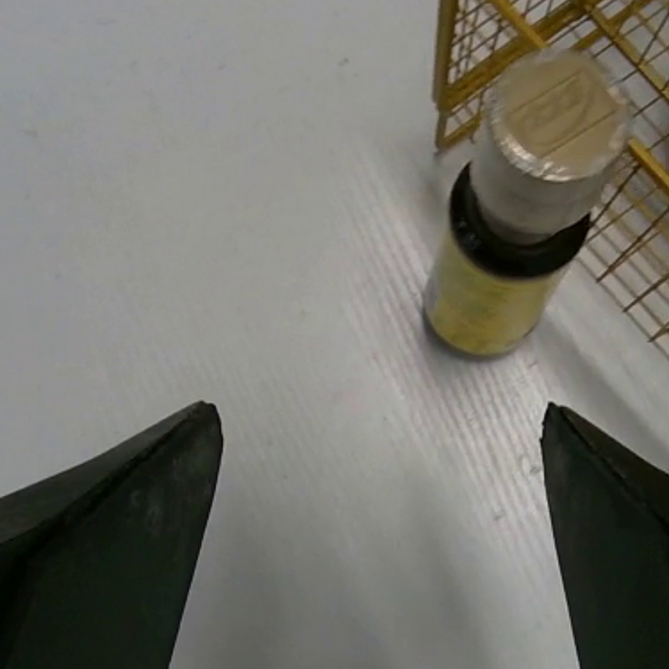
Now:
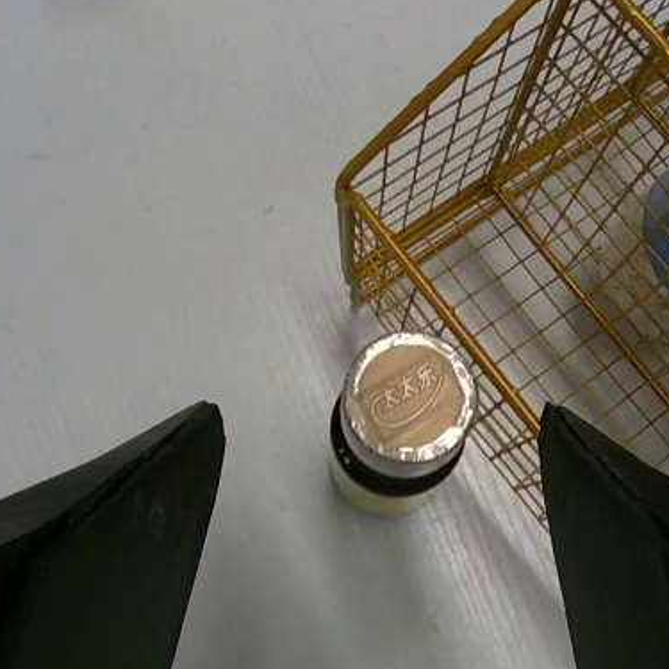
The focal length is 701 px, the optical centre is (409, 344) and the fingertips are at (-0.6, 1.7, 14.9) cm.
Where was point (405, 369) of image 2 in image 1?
[555, 86]
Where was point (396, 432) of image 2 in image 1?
[558, 147]
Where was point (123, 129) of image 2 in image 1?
out of view
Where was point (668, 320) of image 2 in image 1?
out of view
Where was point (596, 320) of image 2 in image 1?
out of view
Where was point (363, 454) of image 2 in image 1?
[505, 202]
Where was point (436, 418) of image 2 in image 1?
[591, 132]
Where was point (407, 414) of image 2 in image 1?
[561, 130]
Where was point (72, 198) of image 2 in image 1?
[143, 61]
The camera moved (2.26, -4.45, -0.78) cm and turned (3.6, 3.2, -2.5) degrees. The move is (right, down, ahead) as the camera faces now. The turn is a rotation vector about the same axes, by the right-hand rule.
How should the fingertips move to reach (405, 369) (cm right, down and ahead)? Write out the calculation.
In image 1: (555, 86)
Lens distortion: small
With the camera's turn undone = (555, 86) rotated by (-3.6, -3.2, 2.5) degrees = (522, 143)
Shift in y = 143 - 369 = -226 px
Pixels from centre = 143 - 344 = -201 px
Depth = (focal length · move down - pixels from centre · move ahead) / shift = (701 · (-4.45) - (-201) · (-0.78)) / (-226) = (-3119.45 - 156.78) / (-226) = -3276.23 / (-226) = 14.5 cm
Right of the camera = (x - centre x) · depth / focal length = (405 - 409) · 14.5 / 701 = -0.1 cm
Down from the camera = (y - centre y) · depth / focal length = (369 - 344) · 14.5 / 701 = 0.5 cm
From the fingertips = (right, down, depth) - fingertips = (-0.1, 0.5, 14.5) - (-0.6, 1.7, 14.9) = (0.5, -1.2, -0.4) cm
Would closing now pinch that exact spot? maybe
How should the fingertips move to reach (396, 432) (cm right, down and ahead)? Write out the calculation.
In image 1: (558, 147)
Lens distortion: small
With the camera's turn undone = (558, 147) rotated by (-3.6, -3.2, 2.5) degrees = (523, 201)
Shift in y = 201 - 432 = -231 px
Pixels from centre = 201 - 344 = -143 px
Depth = (focal length · move down - pixels from centre · move ahead) / shift = (701 · (-4.45) - (-143) · (-0.78)) / (-231) = (-3119.45 - 111.54) / (-231) = -3230.99 / (-231) = 14.0 cm
Right of the camera = (x - centre x) · depth / focal length = (396 - 409) · 14.0 / 701 = -0.3 cm
Down from the camera = (y - centre y) · depth / focal length = (432 - 344) · 14.0 / 701 = 1.8 cm
From the fingertips = (right, down, depth) - fingertips = (-0.3, 1.8, 14.0) - (-0.6, 1.7, 14.9) = (0.3, 0.1, -0.9) cm
Would closing now pinch that exact spot? yes
